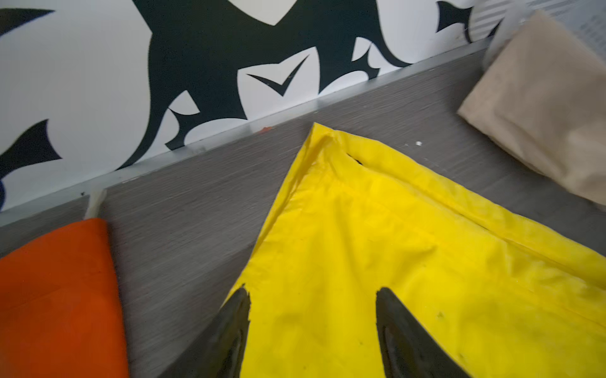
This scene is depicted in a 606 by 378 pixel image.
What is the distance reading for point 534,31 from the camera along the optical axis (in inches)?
10.05

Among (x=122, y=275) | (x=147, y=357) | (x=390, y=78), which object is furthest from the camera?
(x=390, y=78)

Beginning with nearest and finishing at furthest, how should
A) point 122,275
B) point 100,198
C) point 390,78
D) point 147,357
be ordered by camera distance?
1. point 147,357
2. point 122,275
3. point 100,198
4. point 390,78

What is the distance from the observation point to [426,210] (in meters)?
0.257

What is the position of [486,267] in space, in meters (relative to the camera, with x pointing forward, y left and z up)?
(0.245, -0.205, -0.094)

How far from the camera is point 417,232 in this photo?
0.257 meters

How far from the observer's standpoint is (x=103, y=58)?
0.637ft

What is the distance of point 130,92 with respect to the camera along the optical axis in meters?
0.227

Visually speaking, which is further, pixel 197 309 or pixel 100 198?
pixel 100 198

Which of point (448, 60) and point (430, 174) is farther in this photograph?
point (448, 60)

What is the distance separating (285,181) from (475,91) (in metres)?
0.296

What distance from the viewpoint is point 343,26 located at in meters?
0.273

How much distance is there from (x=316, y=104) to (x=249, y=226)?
207 mm

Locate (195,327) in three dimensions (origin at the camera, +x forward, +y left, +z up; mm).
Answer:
(225, 122, -146)

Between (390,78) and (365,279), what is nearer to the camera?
(365,279)

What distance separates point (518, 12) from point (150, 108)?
49.3cm

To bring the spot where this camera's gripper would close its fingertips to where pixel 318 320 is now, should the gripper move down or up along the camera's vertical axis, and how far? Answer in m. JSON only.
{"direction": "down", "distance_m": 0.088}

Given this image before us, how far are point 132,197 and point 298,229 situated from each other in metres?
0.215

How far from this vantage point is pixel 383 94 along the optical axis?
34.4cm

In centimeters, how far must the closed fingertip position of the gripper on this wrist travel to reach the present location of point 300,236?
16.3

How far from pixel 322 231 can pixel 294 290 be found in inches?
2.73

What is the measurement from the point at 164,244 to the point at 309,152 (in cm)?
20.8

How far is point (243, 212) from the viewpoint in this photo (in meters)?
0.268

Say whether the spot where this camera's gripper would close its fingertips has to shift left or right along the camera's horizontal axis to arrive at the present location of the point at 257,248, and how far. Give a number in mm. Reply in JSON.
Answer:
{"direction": "left", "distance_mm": 61}

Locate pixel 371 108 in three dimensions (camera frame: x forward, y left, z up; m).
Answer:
(0.333, -0.096, 0.107)

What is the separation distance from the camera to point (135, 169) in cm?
29.6

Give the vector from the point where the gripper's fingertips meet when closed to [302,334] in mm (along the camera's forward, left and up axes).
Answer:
(127, 7, -100)
